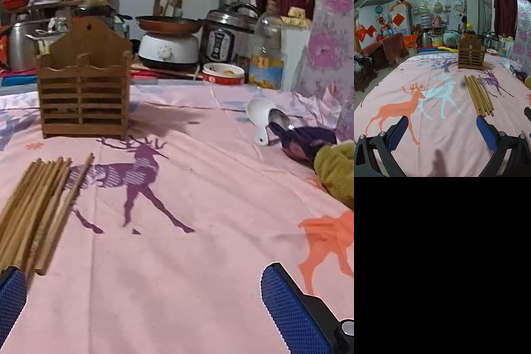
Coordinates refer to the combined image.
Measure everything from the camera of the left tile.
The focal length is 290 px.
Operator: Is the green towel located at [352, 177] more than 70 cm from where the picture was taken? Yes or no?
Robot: no
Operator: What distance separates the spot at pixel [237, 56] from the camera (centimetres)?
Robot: Seen from the camera, the spot at pixel [237, 56] lies at a depth of 95.0 cm.
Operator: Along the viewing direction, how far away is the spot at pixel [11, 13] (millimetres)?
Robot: The estimated depth of the spot at pixel [11, 13] from the camera is 1733 mm.
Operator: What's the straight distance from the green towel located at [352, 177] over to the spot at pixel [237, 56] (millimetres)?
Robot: Measured in 3D, the distance from the green towel located at [352, 177] to the spot at pixel [237, 56] is 778 mm.
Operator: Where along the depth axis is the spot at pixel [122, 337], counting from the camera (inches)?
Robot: The z-distance from the camera to the spot at pixel [122, 337] is 6.4 in.
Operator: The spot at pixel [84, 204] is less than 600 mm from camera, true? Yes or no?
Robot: yes
